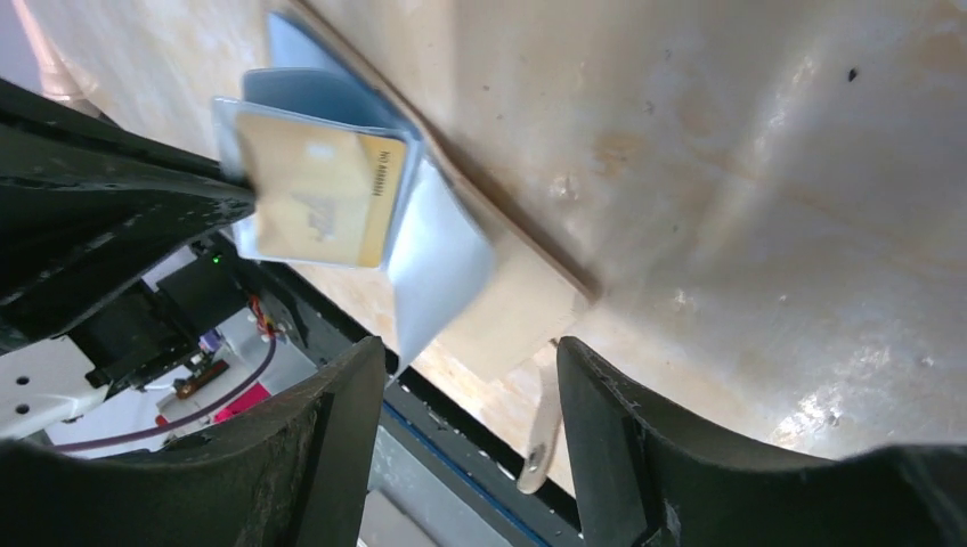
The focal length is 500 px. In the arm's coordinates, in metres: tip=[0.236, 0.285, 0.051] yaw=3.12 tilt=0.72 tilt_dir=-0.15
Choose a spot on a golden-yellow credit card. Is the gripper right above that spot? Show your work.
Golden-yellow credit card: pixel (324, 171)
Spot straight below the gripper: (540, 281)
Offset right in the image ~ -0.079 m
Offset up in the image ~ 0.023 m
Image right, in the arm's axes = (cos(yaw), sin(yaw)) = (cos(3.12), sin(3.12)) = (-1.000, 0.022)
Image up, in the arm's axes = (-sin(yaw), cos(yaw)) = (-0.022, -1.000)
Move = offset right * image right + offset up * image up = -0.079 * (-1.000, 0.022) + 0.023 * (-0.022, -1.000) = (0.078, -0.025) m
Goal = tip + move = (0.236, 0.285) + (0.078, -0.025) = (0.314, 0.260) m
Distance to move = sqrt(0.078**2 + (-0.025)**2) = 0.082 m
Lined up (within 0.02 m)? 0.082 >= 0.02, so no
